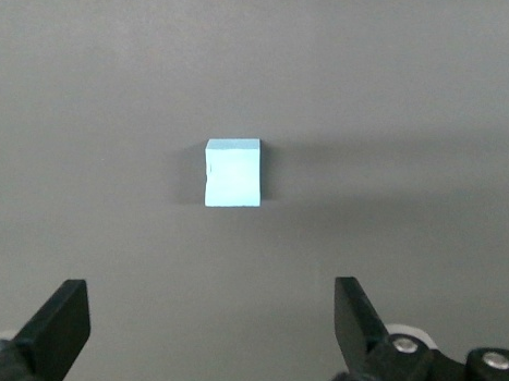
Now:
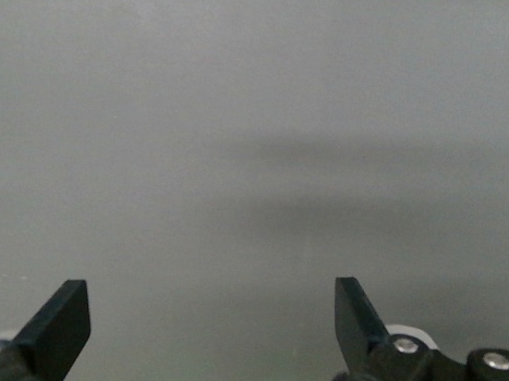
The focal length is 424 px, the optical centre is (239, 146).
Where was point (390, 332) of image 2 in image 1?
on the gripper
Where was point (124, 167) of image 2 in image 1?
[118, 210]
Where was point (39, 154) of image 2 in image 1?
[30, 204]
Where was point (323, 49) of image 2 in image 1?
[310, 68]
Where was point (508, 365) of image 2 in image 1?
on the gripper
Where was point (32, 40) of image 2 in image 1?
[11, 90]
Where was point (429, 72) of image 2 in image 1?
[427, 80]
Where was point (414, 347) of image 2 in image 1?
on the gripper
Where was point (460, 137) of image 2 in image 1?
[468, 146]
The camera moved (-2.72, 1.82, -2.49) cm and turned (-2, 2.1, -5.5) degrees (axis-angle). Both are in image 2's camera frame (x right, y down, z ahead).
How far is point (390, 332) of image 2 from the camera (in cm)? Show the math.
Same point in image 1: it moves with the camera, so can't triangulate
Estimated depth ≈ 11.5 cm
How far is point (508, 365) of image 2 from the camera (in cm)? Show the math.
Same point in image 1: it moves with the camera, so can't triangulate
Estimated depth ≈ 9.4 cm
